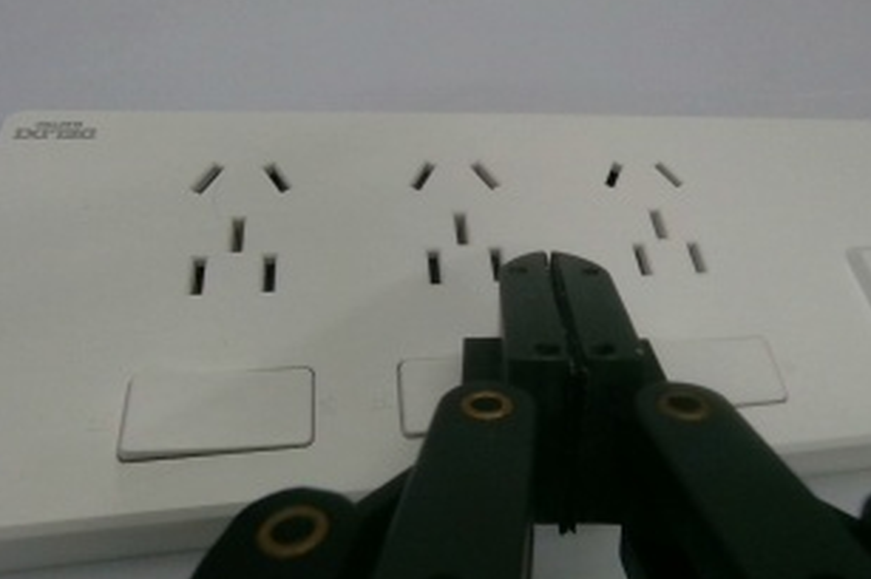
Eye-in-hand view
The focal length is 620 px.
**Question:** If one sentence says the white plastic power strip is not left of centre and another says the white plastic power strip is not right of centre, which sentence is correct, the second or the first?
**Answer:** the second

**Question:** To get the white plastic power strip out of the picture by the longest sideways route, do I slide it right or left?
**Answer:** right

